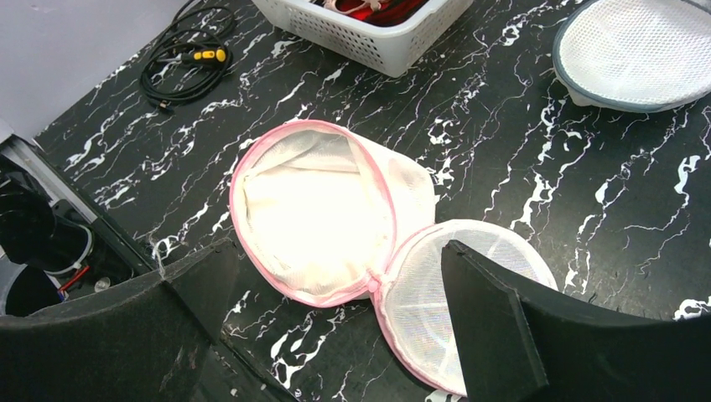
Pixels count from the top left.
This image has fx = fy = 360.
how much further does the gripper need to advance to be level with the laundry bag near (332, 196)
0.167 m along the approach axis.

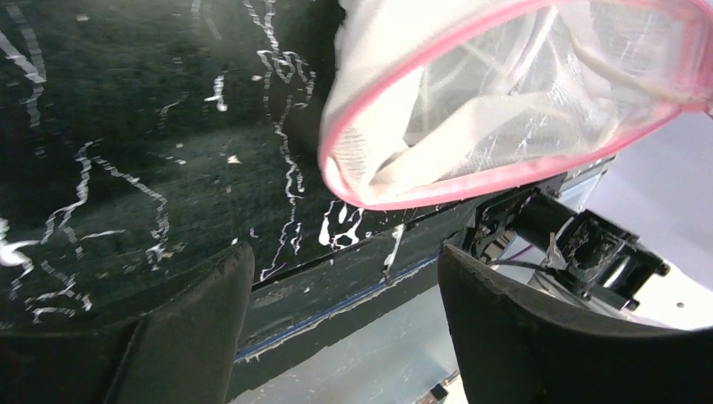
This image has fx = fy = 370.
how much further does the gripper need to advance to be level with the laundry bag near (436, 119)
0.087 m along the approach axis.

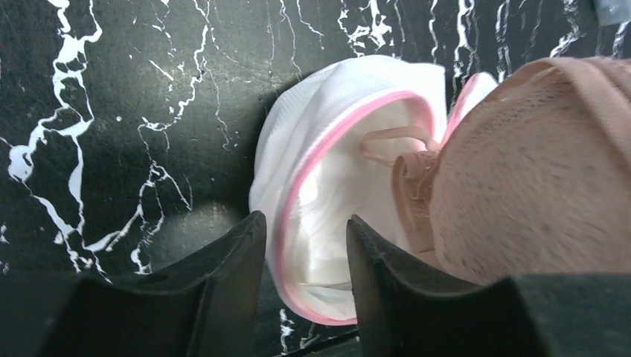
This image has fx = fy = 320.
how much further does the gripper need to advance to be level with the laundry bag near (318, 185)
0.054 m along the approach axis.

